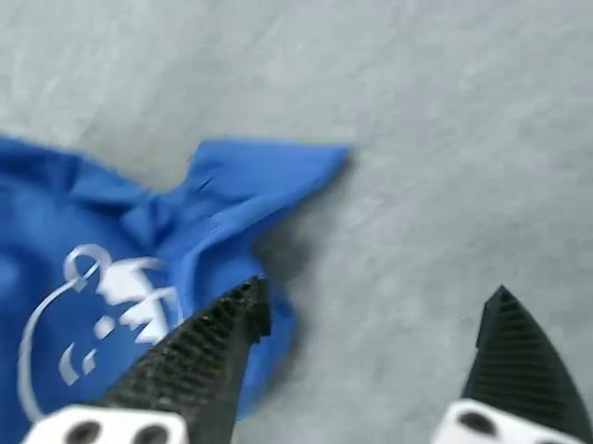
Operator: If you measured from the camera, would pixel (246, 305) or pixel (230, 272) be closer?
Robot: pixel (246, 305)
Operator: what is distance of pixel (223, 279) to the camera
Answer in centimetres. Digits only.
Robot: 23.4
Operator: What's the camera's distance to pixel (435, 361) (centimetres)? Digits only.
Robot: 25.7
Operator: Tell me how far into the scene pixel (496, 211) sits, measured from the camera. Answer in centimetres. Digits only.
Robot: 26.4
Operator: Please report the distance between the lens and pixel (379, 404). Answer in centimetres. Digits only.
Robot: 25.7
